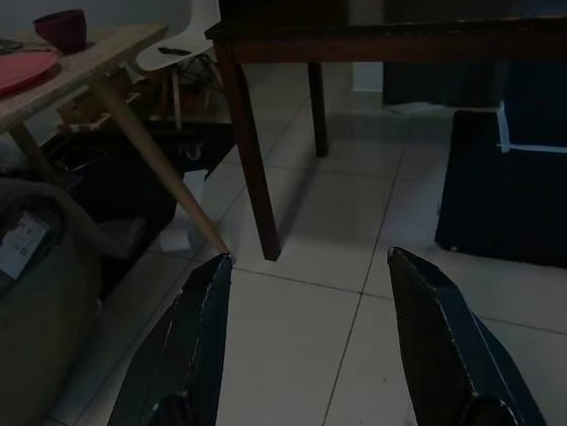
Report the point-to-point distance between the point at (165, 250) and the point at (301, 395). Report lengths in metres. 0.594
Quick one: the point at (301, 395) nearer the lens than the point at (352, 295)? Yes.
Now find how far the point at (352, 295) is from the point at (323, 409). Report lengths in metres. 0.286
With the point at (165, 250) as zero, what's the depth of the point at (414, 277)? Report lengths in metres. -1.114
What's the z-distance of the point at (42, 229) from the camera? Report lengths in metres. 0.779
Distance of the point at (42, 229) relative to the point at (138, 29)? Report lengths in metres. 0.433
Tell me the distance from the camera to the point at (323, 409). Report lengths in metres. 0.811
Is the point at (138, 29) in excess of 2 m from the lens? No.
